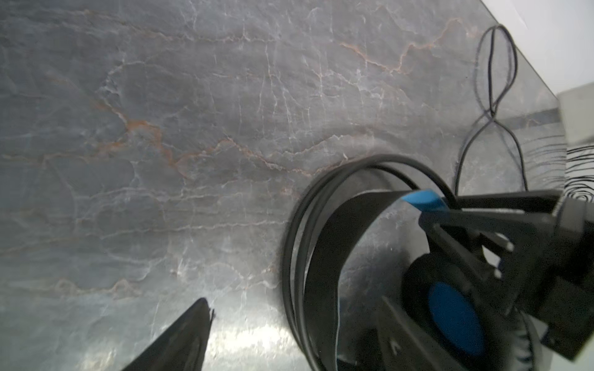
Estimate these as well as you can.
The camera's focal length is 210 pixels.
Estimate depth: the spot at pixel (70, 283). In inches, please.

4.1 inches

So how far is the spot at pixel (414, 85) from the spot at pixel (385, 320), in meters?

0.237 meters

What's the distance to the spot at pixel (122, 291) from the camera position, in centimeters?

11.4 centimeters

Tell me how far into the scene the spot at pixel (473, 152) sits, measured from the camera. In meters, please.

0.296 meters

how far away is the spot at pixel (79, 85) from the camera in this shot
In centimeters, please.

10.5 centimeters

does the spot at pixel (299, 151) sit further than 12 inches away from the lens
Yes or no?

no

